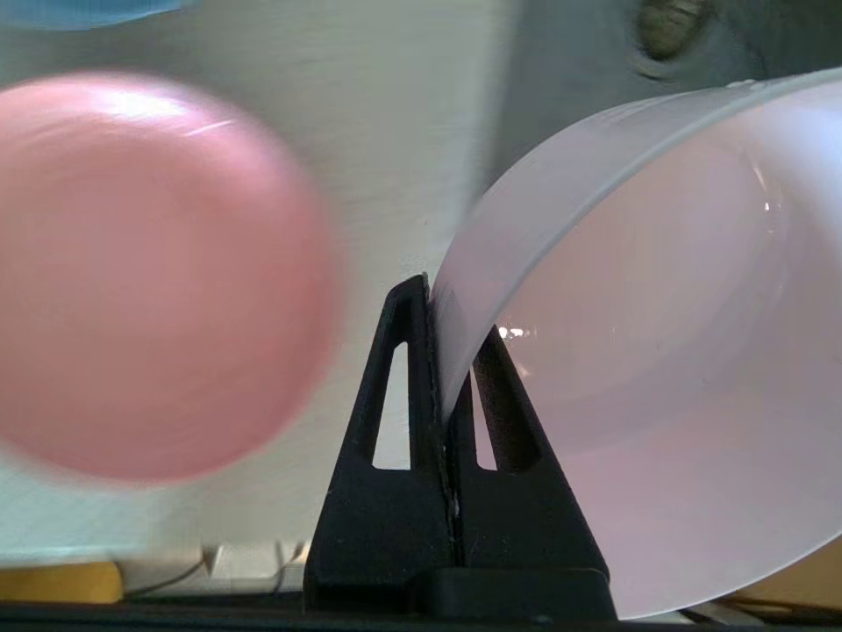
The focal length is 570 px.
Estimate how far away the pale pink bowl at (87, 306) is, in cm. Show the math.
True size ≈ 20.3 cm
Opposite edges: (7, 445), (209, 96)
Apparent size = √((209 − 7)² + (445 − 96)²) = 403 px
Distance = focal length × true size / apparent size = 570 × 20.3 / 403 = 28.7 cm
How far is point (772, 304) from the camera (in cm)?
16.7
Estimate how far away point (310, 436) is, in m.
0.362
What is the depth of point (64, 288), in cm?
27.6
